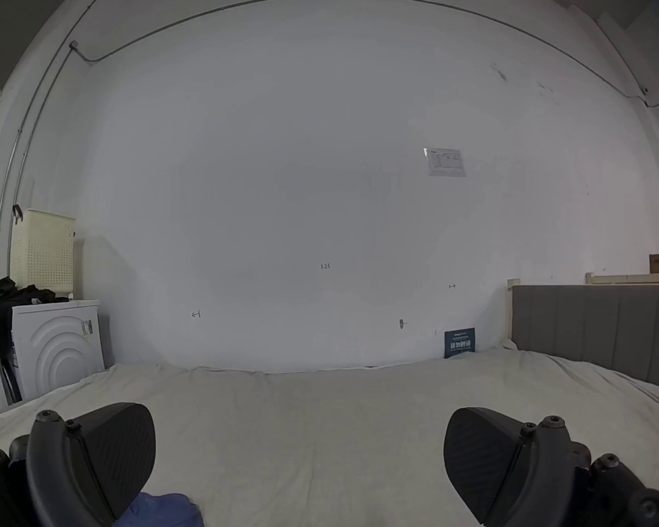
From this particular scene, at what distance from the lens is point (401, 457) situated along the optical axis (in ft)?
1.406

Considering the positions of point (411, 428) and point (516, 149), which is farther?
point (516, 149)

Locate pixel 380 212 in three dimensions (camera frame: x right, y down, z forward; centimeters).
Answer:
(24.0, -24.2, 119.7)

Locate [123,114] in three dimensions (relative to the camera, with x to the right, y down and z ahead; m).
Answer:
(-1.396, -1.087, 1.229)

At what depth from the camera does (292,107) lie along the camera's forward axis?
123.5cm

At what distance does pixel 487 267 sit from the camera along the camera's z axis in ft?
3.893

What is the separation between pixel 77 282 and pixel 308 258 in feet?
5.028

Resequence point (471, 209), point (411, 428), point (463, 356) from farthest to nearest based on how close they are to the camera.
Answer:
point (471, 209), point (463, 356), point (411, 428)

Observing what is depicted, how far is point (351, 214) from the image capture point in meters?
1.192

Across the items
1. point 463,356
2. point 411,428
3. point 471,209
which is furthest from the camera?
point 471,209

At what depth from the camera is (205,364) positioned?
44.01 inches

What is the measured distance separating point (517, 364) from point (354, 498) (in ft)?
2.760

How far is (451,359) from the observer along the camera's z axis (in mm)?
1036

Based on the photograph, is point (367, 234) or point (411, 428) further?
point (367, 234)

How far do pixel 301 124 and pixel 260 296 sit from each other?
0.899 m

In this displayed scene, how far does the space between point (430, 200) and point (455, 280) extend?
40.5cm

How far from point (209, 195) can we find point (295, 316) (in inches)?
29.22

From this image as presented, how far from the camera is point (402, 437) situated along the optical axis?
19.89 inches

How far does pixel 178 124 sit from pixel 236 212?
2.383 ft

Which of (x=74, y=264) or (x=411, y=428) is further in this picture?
(x=74, y=264)

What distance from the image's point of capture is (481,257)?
119.0 centimetres

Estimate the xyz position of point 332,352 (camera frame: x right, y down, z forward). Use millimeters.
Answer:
(18, 404, 1137)

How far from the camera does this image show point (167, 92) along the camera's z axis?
4.076 ft
